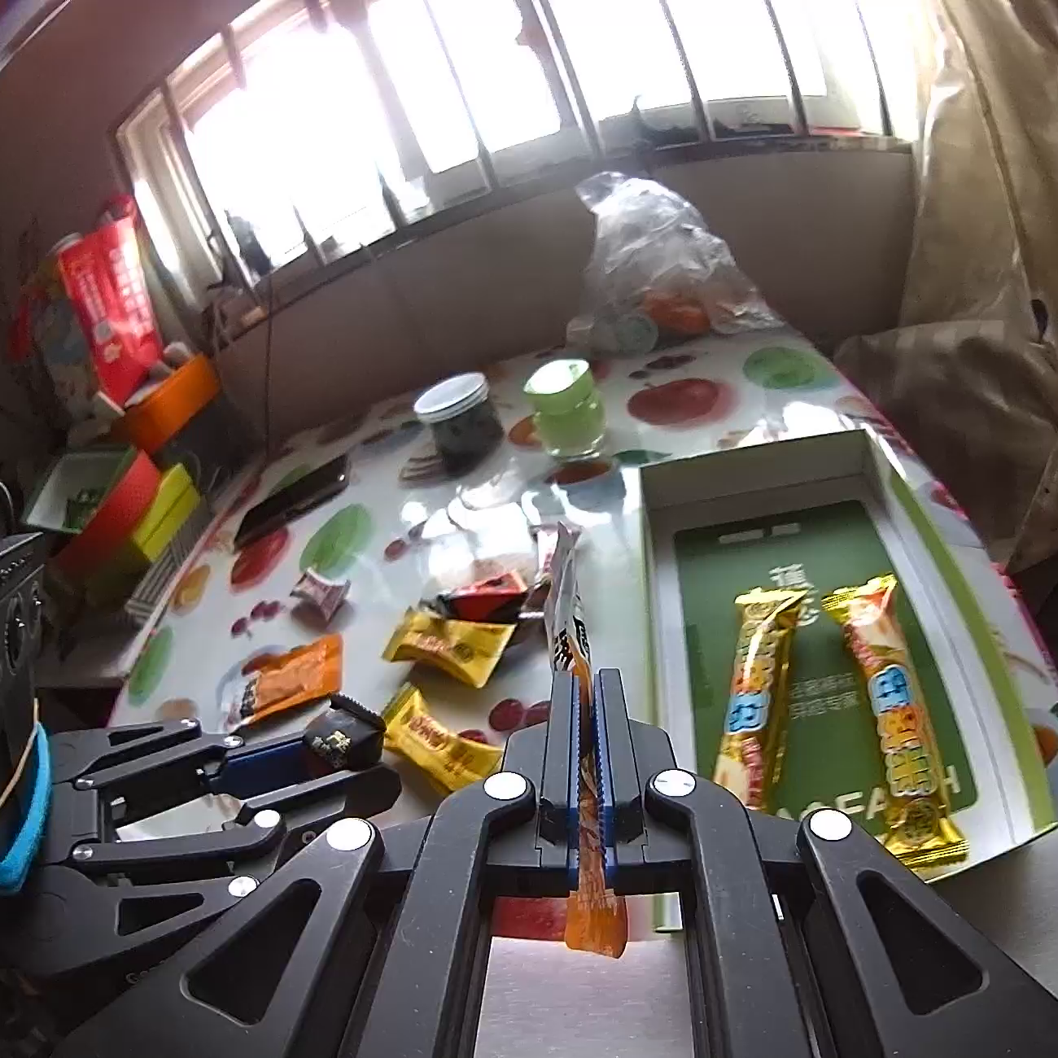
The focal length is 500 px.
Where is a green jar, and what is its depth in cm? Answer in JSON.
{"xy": [563, 395], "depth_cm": 36.0}
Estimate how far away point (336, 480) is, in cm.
48.5
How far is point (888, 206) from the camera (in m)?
0.459
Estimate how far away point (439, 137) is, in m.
0.493
